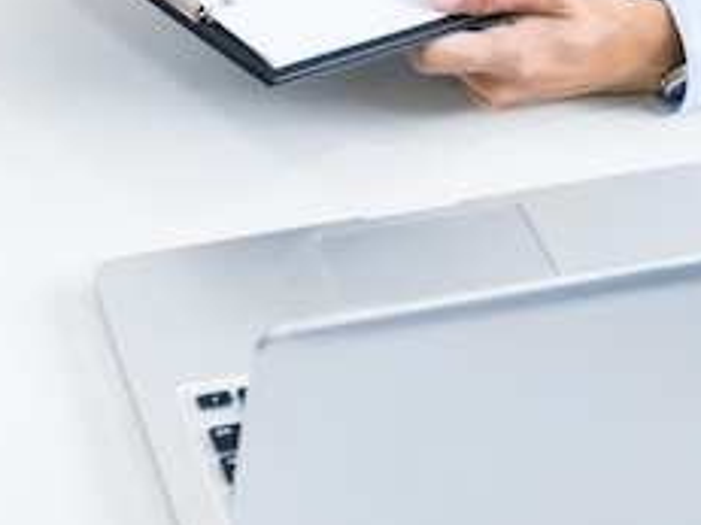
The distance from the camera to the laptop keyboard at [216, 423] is 101.7 cm.
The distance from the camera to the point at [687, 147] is 117.7 cm.
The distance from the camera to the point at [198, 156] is 117.7 cm.
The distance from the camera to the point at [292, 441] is 86.6 cm.
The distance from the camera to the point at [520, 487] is 91.2 cm.
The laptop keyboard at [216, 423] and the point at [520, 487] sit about 14.7 cm from each other.
